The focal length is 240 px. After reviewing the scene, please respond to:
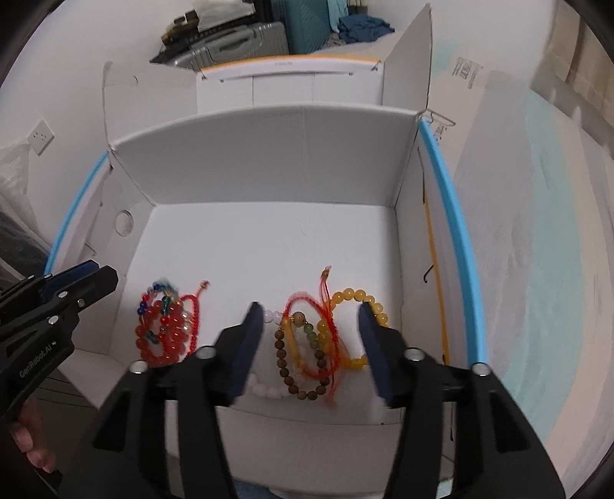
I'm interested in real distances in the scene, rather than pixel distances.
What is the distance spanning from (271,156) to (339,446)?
0.887 ft

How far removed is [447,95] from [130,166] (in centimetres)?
66.6

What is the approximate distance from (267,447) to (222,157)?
27.8 centimetres

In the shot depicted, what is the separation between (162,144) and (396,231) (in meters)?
0.266

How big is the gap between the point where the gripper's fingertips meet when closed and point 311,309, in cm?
7.9

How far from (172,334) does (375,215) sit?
24.3cm

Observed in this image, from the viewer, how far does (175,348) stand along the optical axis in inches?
7.29

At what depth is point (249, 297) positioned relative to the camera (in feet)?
0.707

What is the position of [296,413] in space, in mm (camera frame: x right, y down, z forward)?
(-14, 138, 164)

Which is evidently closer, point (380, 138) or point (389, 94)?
point (380, 138)

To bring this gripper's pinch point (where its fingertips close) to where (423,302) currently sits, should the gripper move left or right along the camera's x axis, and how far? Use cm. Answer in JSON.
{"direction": "right", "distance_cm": 7.6}

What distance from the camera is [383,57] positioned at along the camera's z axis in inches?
21.86

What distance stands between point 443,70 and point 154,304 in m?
0.933

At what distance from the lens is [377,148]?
18.8cm

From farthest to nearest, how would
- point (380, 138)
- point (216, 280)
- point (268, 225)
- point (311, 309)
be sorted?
point (268, 225)
point (216, 280)
point (311, 309)
point (380, 138)

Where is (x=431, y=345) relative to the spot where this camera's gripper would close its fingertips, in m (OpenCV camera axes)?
(0.072, 0.023, -0.005)

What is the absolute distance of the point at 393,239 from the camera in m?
0.233

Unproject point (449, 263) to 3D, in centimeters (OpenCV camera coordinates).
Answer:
(7.3, 0.7, 11.2)

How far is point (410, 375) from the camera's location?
2.66 inches

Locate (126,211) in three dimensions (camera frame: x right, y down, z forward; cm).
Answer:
(-24.1, -4.9, 23.2)

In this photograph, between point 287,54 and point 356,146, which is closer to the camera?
point 356,146

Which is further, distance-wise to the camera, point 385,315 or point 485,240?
point 485,240

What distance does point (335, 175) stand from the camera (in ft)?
0.733

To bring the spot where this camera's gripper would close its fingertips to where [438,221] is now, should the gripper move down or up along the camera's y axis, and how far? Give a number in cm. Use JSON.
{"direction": "up", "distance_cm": 5.4}

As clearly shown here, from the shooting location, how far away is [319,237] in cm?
24.1

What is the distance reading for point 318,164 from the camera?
0.697 feet

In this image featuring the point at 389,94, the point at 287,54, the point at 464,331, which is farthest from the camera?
the point at 287,54
